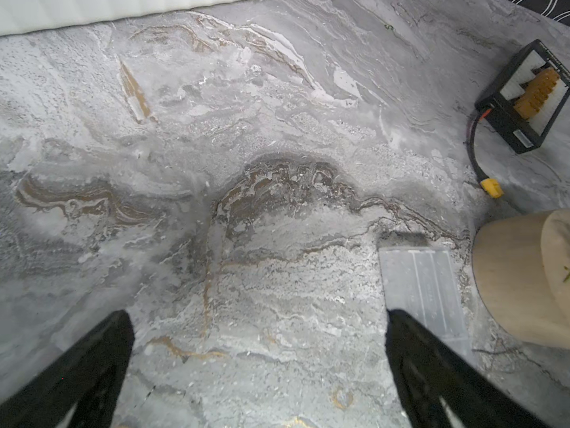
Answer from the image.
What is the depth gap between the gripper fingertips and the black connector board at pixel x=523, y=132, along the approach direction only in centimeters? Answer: ~19.8 centimetres.
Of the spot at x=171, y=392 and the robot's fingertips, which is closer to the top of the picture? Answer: The robot's fingertips.
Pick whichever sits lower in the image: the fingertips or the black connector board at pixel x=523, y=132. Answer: The fingertips.
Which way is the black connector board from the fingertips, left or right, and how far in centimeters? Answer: Right by 26.8 centimetres.
